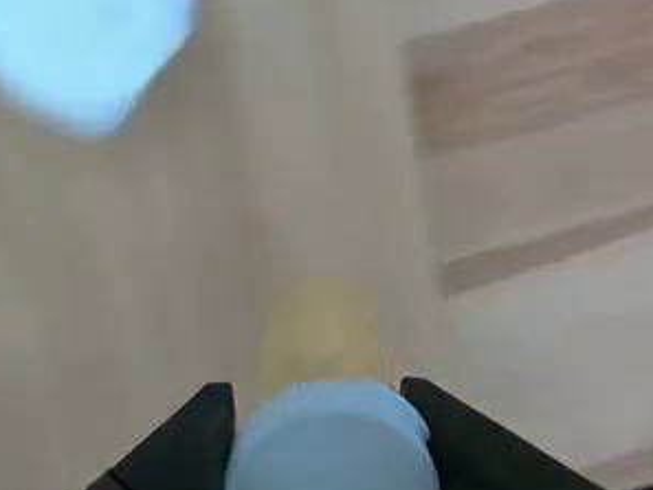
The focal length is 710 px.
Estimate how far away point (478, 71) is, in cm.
27.0
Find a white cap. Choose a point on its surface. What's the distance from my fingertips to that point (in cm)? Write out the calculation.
Where the fingertips would meet: pixel (310, 417), depth ≈ 11.0 cm
White cap: pixel (333, 473), depth ≈ 8.1 cm
Forward = object depth - fingertip depth = 8.1 - 11.0 = -2.9 cm
Right of the fingertips ≈ 0.0 cm
Down from the fingertips ≈ 0.2 cm
Total distance = sqrt(forward^2 + right^2 + down^2) = sqrt((-2.9)^2 + 0.0^2 + 0.2^2) = 2.9 cm
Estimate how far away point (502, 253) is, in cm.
29.6
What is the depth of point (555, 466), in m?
0.076
